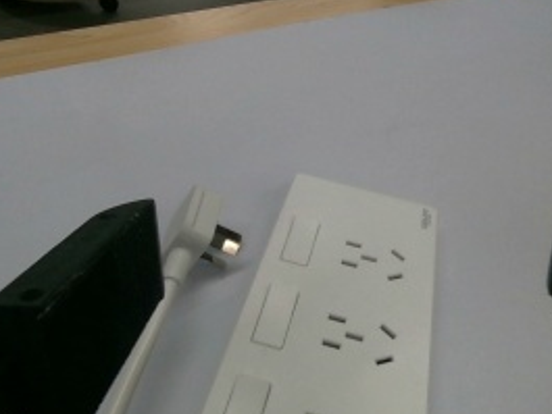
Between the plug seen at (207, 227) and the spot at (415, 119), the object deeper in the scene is the spot at (415, 119).
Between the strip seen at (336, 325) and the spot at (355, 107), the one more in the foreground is the strip seen at (336, 325).
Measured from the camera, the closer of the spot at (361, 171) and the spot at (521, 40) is the spot at (361, 171).
